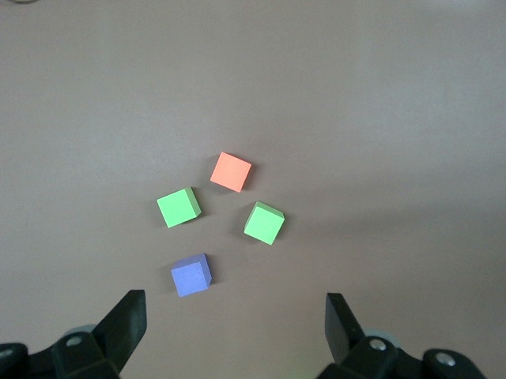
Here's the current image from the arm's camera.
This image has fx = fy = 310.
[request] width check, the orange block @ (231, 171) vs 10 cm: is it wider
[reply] no
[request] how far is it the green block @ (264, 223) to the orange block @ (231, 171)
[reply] 11.7 cm
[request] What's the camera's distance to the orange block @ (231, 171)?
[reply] 58.7 cm
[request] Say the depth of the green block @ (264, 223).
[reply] 59.1 cm
